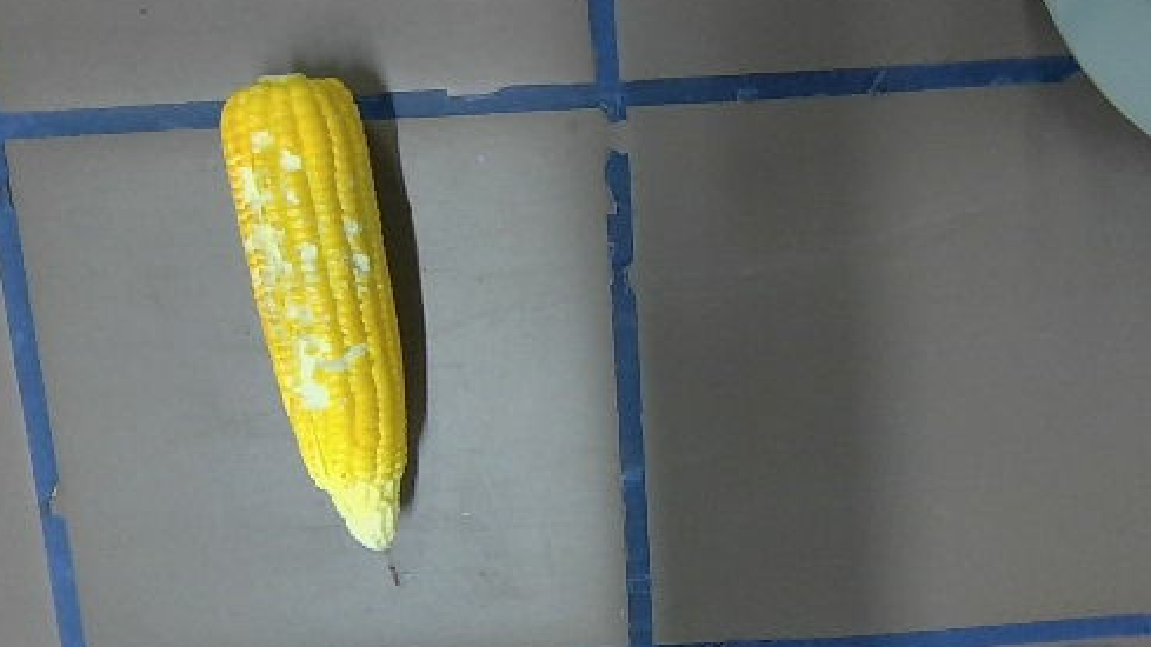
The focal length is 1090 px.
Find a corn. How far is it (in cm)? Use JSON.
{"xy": [293, 137], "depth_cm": 37.5}
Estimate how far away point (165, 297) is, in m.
0.435
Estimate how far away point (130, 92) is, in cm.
41.8
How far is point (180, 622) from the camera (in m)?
0.463
